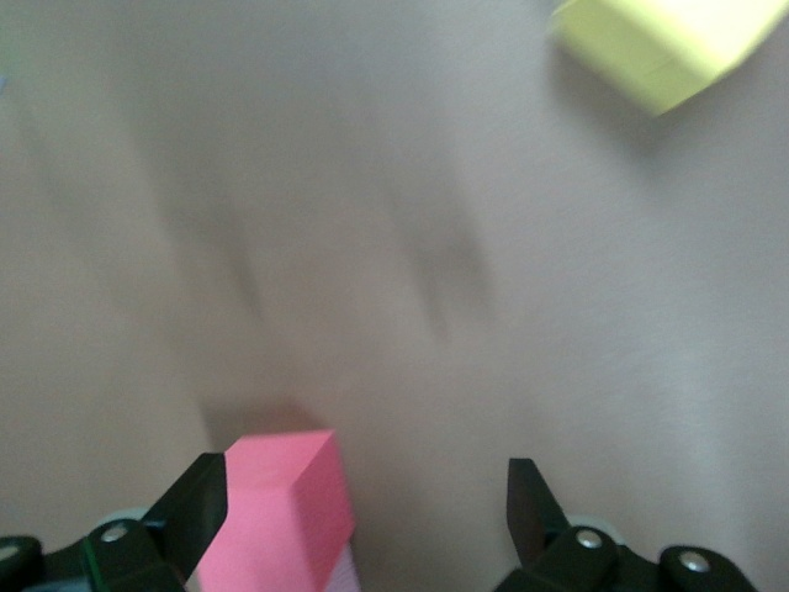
Putting the pink block at 280,542 and the yellow block at 661,49 in a lunchbox without changing their sideways order in the image, on which side does the yellow block at 661,49 end up: right or left?
Answer:
right
If this photo were rotated 90 degrees clockwise, would the pink block at 280,542 be above or below the yellow block at 661,49?
Answer:
above
If the image is revealed gradually from the bottom up, which of the yellow block at 661,49 or the pink block at 280,542 appears last?
Answer:
the yellow block
